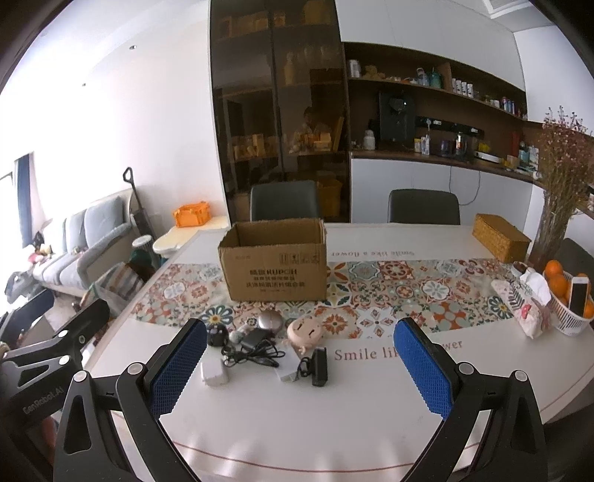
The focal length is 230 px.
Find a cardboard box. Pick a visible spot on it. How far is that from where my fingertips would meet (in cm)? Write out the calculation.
Where the fingertips would meet: at (302, 318), depth ≈ 12.9 cm
Cardboard box: at (269, 260), depth ≈ 47.6 cm
Forward = object depth - fingertip depth = 47.6 - 12.9 = 34.7 cm
Right of the fingertips ≈ -6.6 cm
Down from the fingertips ≈ -2.7 cm
Distance = sqrt(forward^2 + right^2 + down^2) = sqrt(34.7^2 + (-6.6)^2 + (-2.7)^2) = 35.4 cm
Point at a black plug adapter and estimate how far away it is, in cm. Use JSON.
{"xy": [318, 359], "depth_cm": 36.2}
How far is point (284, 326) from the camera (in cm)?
47.2
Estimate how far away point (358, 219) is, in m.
1.379
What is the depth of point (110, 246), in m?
1.542
